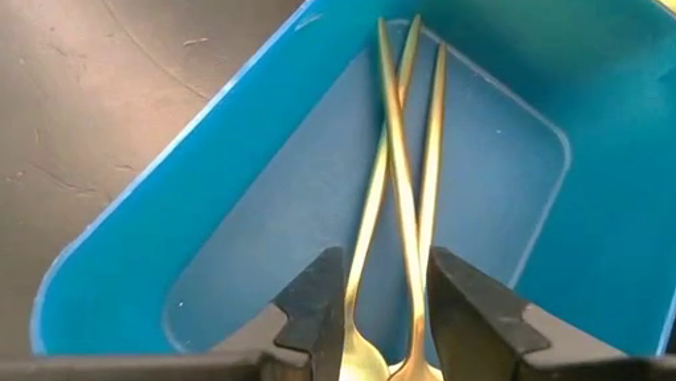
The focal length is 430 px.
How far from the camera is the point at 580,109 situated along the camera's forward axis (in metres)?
0.191

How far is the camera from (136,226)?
0.103 m

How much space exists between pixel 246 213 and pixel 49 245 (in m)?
0.066

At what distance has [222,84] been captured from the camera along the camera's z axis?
17.6cm

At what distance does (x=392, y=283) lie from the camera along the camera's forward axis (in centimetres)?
16.7

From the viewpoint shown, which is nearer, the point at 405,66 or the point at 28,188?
the point at 28,188

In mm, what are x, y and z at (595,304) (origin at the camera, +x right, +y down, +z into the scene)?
(85, 38, 138)

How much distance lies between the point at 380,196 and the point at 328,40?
0.204 ft

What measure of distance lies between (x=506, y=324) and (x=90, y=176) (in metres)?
0.148

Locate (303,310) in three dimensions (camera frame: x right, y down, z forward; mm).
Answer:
(-6, 20, 70)

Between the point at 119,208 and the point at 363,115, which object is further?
the point at 363,115

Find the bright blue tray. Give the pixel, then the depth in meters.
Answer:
[615,197], 0.163 meters

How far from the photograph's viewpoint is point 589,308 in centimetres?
13.9

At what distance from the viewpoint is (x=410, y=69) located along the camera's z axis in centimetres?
19.1

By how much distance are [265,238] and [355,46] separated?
87 mm

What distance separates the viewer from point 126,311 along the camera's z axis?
0.122m

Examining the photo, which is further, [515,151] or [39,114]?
[515,151]

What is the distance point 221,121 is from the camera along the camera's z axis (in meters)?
0.110
